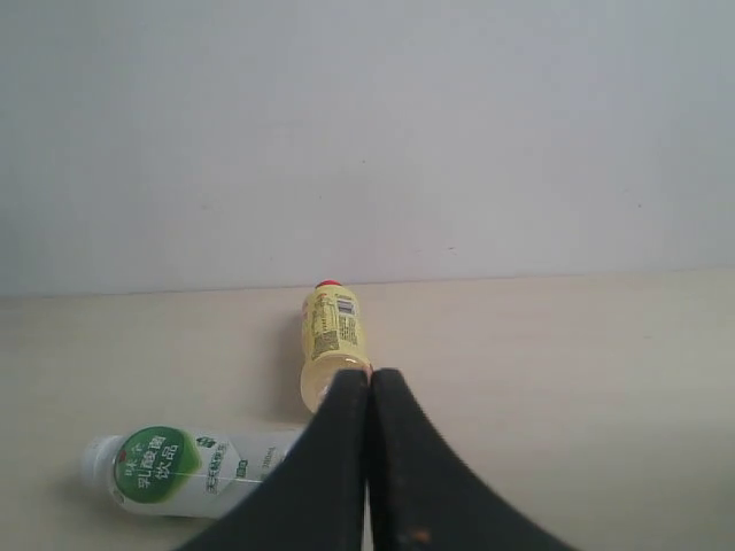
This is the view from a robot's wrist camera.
Find the depth of the spot at pixel (411, 284). (in inches) Just the number.

28

What's the straight distance from the spot at pixel (693, 533) over to the spot at pixel (411, 284) (inches)? Just the number.

17

Which would the camera see as farther away: the spot at pixel (693, 533) or the spot at pixel (527, 452)?

spot at pixel (527, 452)

So which is further, the spot at pixel (310, 333) or the spot at pixel (386, 162)?

spot at pixel (386, 162)

Please tell me the depth of the spot at pixel (548, 32) as seen from the camera. (in inches) Just the number.

22

